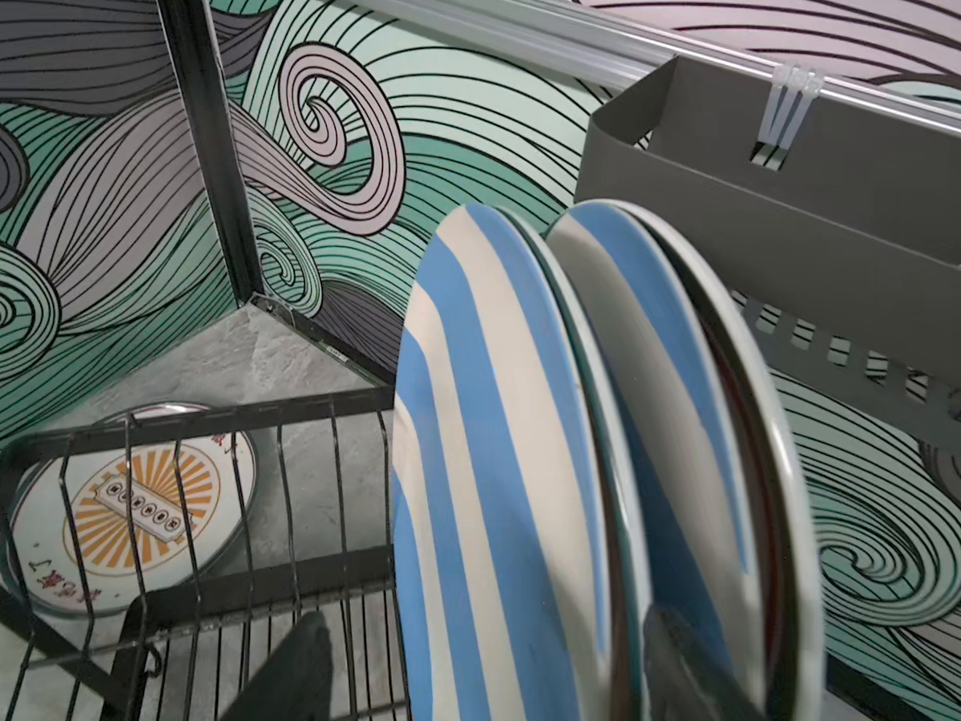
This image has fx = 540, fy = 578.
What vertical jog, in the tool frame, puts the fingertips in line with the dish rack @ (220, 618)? 28.6 cm down
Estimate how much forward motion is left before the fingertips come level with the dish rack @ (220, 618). 21.8 cm
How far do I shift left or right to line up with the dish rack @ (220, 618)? 20.0 cm left
